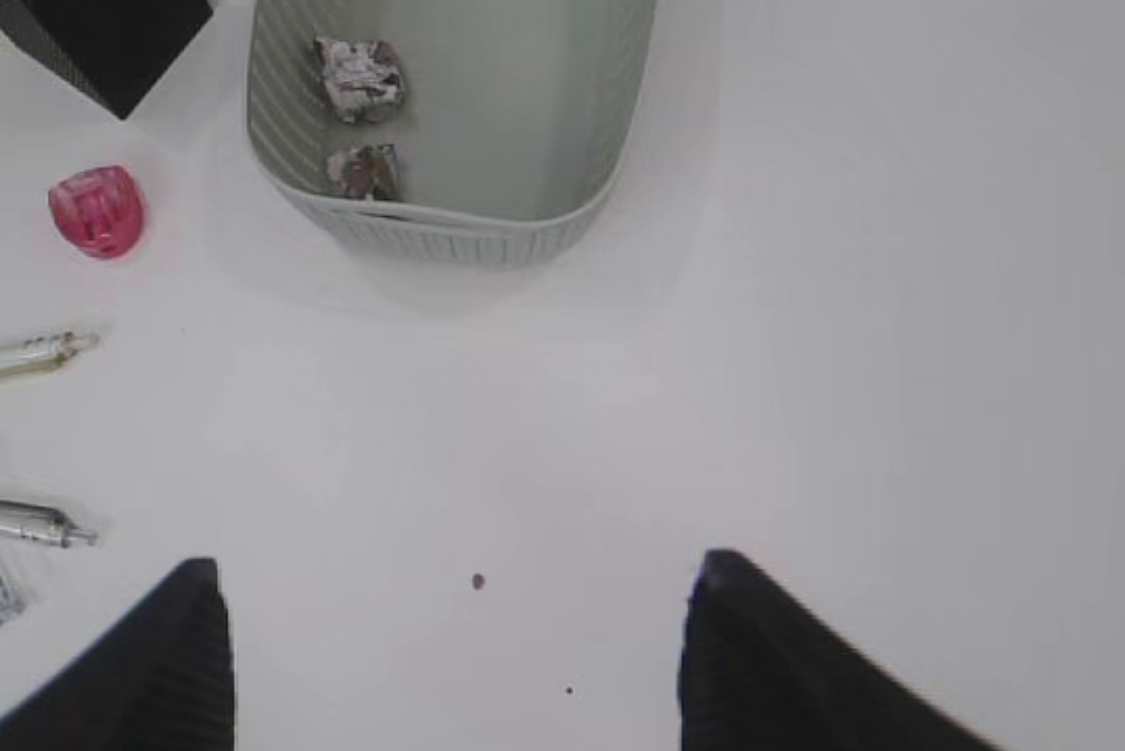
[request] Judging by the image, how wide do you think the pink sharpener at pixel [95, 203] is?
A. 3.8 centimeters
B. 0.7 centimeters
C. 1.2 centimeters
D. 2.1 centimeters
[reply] A
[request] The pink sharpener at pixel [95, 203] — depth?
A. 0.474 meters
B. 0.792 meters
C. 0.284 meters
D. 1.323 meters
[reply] A
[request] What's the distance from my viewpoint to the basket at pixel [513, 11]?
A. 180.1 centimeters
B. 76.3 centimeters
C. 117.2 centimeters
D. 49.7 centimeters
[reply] D
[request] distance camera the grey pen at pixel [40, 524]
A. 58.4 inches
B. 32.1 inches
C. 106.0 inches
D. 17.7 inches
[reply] D
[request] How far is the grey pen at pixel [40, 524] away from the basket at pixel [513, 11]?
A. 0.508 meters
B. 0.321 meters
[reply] B
